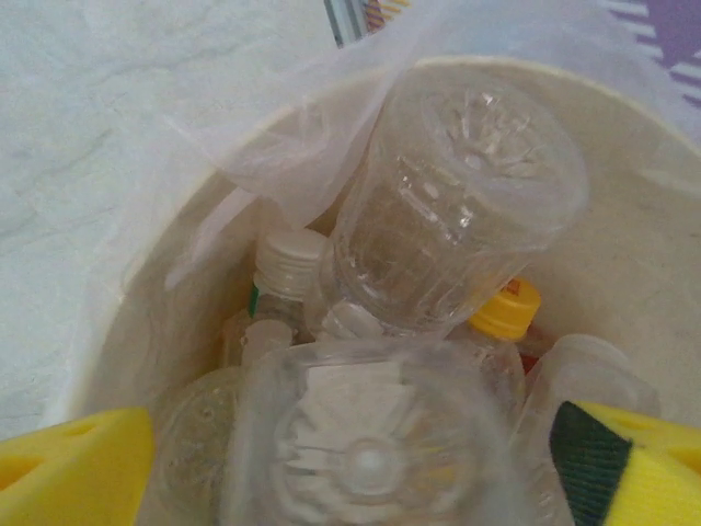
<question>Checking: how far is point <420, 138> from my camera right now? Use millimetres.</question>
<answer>Approximately 129mm.</answer>
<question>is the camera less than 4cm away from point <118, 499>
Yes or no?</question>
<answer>no</answer>
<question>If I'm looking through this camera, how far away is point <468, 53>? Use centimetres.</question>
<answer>It's roughly 13.4cm from the lens.</answer>
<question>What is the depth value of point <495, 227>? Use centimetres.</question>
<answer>Looks like 13.1cm.</answer>
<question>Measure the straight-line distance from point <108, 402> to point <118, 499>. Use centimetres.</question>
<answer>I'd say 3.6cm.</answer>
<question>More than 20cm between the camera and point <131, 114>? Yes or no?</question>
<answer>yes</answer>
